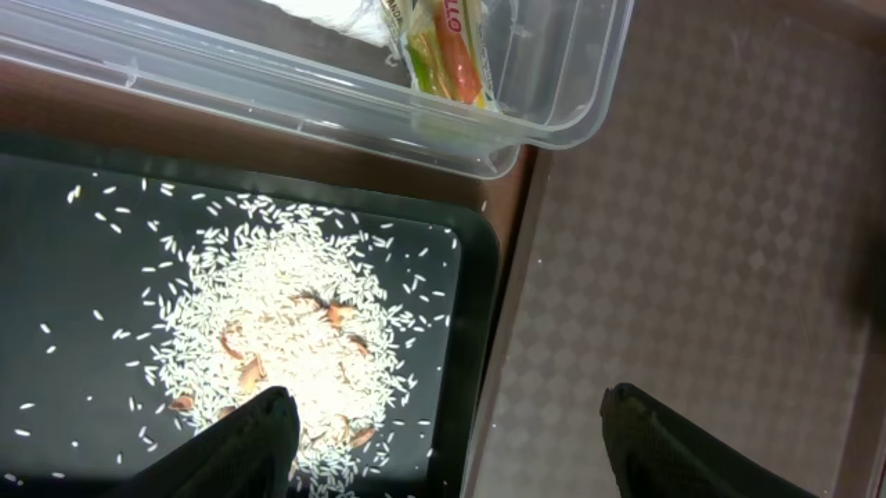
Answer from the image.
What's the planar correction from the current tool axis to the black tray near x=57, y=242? left 19.1 cm, down 2.1 cm
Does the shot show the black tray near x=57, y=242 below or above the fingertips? above
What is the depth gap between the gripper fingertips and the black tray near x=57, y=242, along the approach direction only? 12.7 cm
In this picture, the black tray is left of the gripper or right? left
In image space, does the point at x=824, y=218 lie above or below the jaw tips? above
